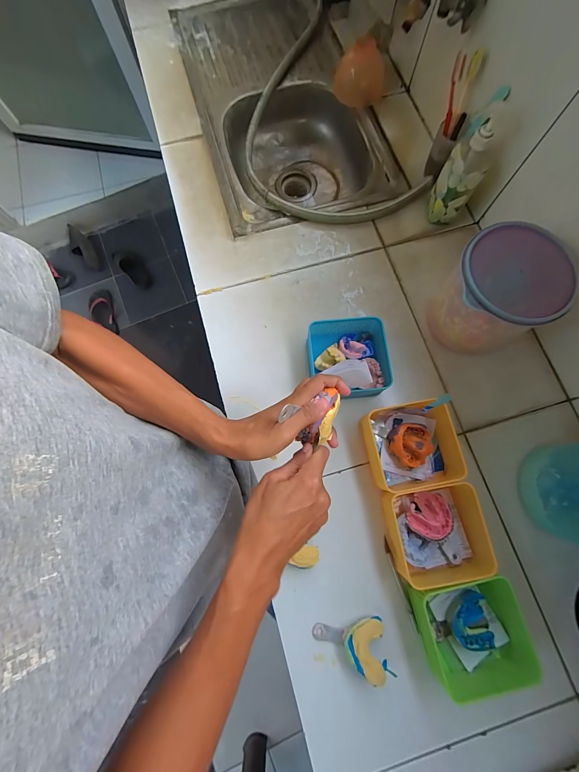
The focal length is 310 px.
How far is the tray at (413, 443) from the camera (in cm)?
51.2
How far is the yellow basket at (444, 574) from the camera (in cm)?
47.9
